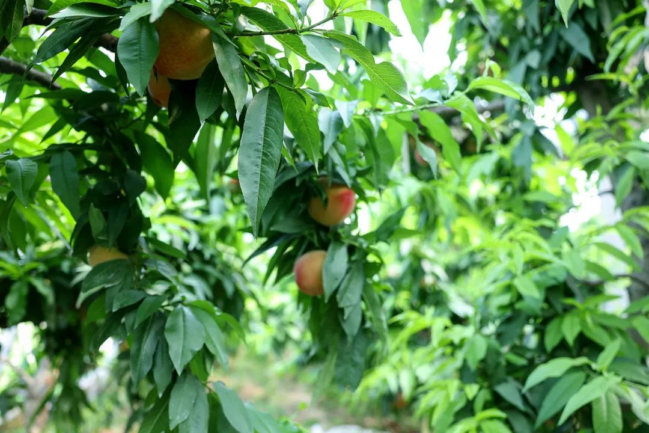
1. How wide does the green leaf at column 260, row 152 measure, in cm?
approximately 3.7 centimetres
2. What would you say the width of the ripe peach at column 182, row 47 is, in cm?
approximately 6.8 centimetres
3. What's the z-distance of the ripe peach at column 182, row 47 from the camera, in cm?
approximately 80.1 centimetres
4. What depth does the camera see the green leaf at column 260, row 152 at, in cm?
approximately 75.9 centimetres
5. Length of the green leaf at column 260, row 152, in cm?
approximately 13.1 centimetres
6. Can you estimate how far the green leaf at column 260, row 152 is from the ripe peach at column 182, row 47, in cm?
approximately 13.4 centimetres
